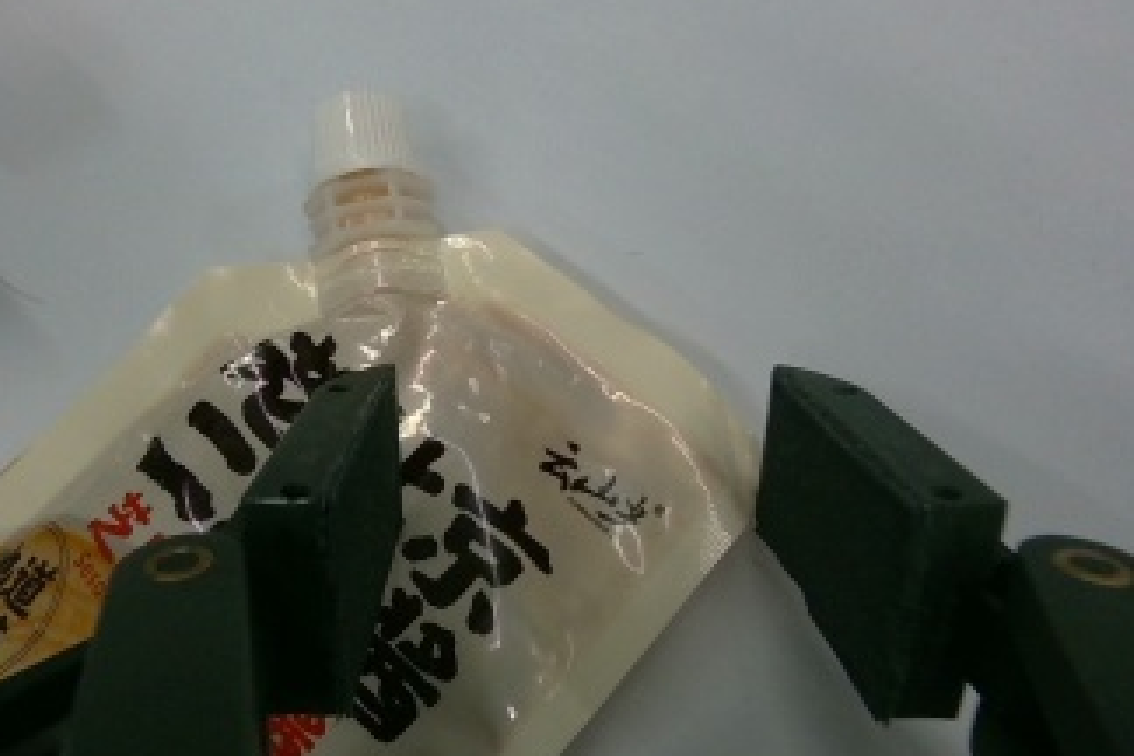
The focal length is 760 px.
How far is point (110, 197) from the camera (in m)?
0.154
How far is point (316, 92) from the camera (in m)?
0.157
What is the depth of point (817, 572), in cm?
7.8
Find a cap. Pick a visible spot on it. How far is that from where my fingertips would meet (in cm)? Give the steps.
Where the fingertips would meet: pixel (577, 418), depth ≈ 11.2 cm
Cap: pixel (362, 120), depth ≈ 14.1 cm
Forward = object depth − fingertip depth = 14.1 − 11.2 = 2.9 cm
Right of the fingertips ≈ -3.8 cm
Down from the fingertips ≈ -5.4 cm
Straight-line distance = √(forward² + right² + down²) = √(2.9² + (-3.8)² + (-5.4)²) = 7.2 cm
